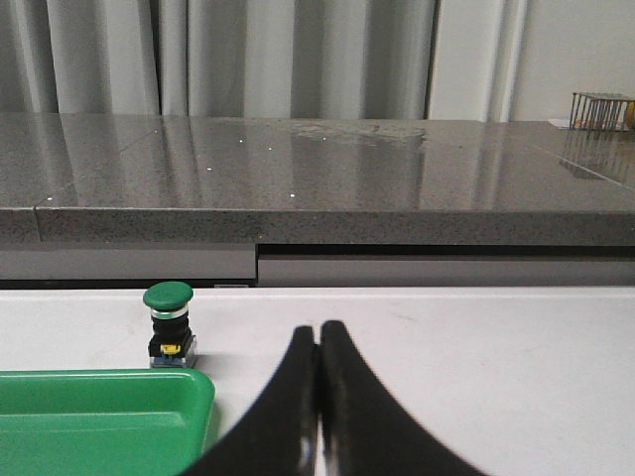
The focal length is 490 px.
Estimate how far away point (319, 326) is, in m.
0.482
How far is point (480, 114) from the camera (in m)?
1.100
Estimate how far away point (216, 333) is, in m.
0.478
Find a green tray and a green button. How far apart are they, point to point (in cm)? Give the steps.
Green tray: at (69, 421), depth ≈ 36.8 cm
Green button: at (171, 295), depth ≈ 39.3 cm
Difference across the image ≈ 11.3 cm
Depth difference = 39.3 - 36.8 = 2.5 cm
Distance = √(difference across the image² + depth difference²) = √(11.3² + 2.5²) = 11.6 cm
